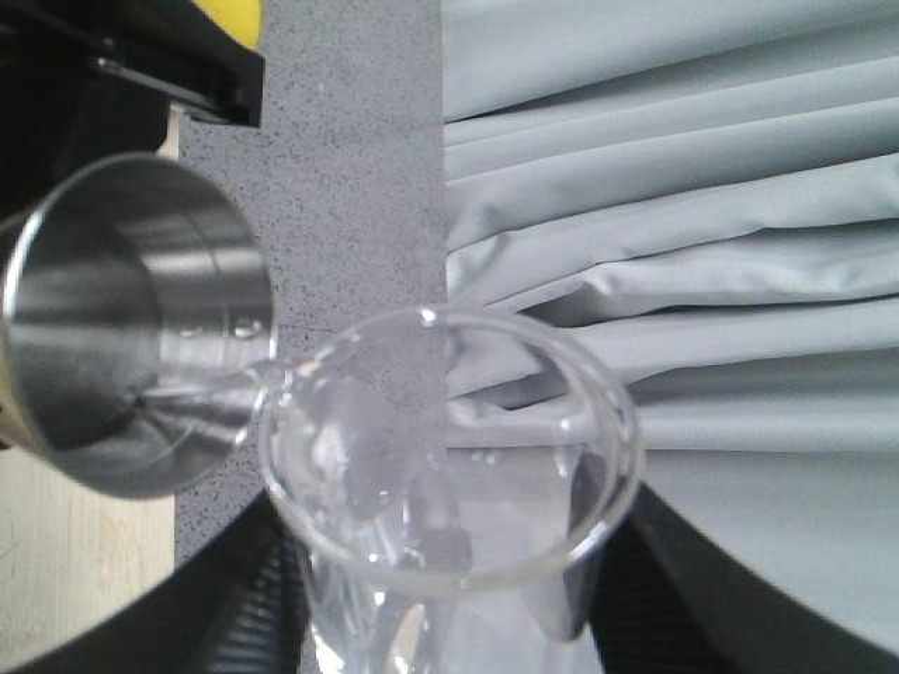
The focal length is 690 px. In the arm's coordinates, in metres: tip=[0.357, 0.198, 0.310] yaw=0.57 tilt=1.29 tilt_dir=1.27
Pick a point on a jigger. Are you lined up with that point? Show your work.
Jigger: at (138, 288)
Where the gripper would land, going straight down: (399, 511)
Offset right in the image ≈ -0.032 m
Offset up in the image ≈ 0.036 m
Image right, in the arm's axes = (cos(yaw), sin(yaw)) = (cos(0.57), sin(0.57)) = (0.842, 0.540)
Image up, in the arm's axes = (-sin(yaw), cos(yaw)) = (-0.540, 0.842)
Move = offset right · image right + offset up · image up = -0.032 · (0.842, 0.540) + 0.036 · (-0.540, 0.842) = (-0.046, 0.013) m
Target = tip + move = (0.357, 0.198) + (-0.046, 0.013) = (0.311, 0.211) m
Distance to move = √((-0.046)² + 0.013²) = 0.048 m
Lined up (within 0.02 m)? 0.048 ≥ 0.02, so no
